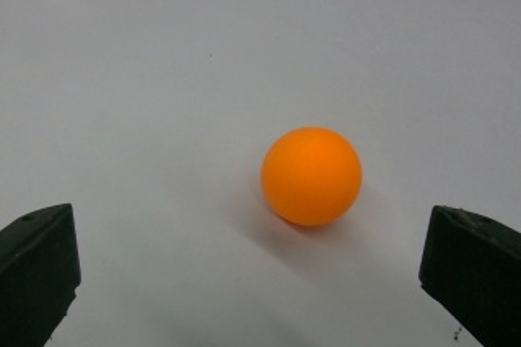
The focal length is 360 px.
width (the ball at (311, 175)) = 4 centimeters
